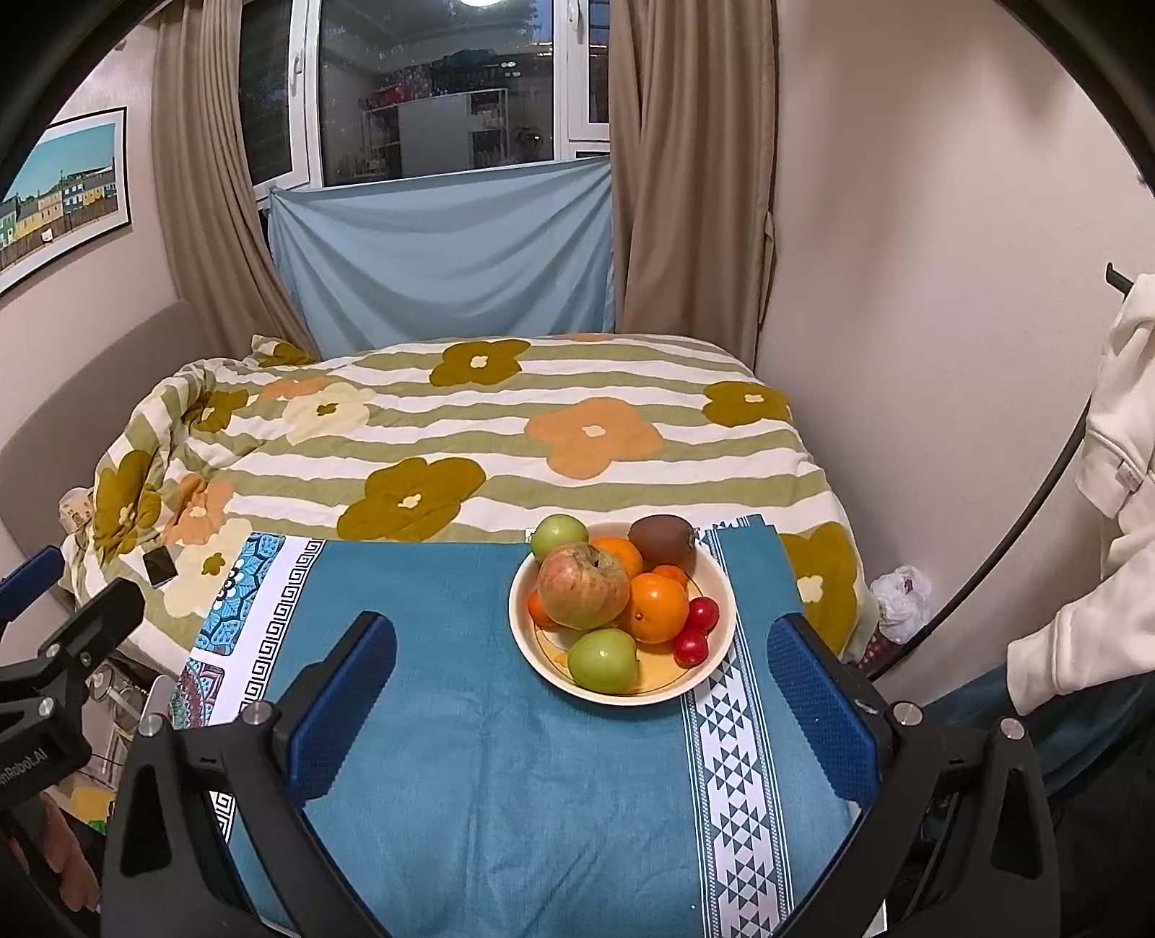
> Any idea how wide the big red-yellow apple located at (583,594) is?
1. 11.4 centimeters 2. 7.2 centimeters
2
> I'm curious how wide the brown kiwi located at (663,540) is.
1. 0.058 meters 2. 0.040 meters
1
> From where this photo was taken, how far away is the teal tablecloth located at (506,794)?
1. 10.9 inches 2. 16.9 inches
1
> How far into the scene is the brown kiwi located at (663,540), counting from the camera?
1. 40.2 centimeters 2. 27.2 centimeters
1
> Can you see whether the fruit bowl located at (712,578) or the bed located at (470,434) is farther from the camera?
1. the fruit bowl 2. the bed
2
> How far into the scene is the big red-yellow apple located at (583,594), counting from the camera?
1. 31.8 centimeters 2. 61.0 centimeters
1
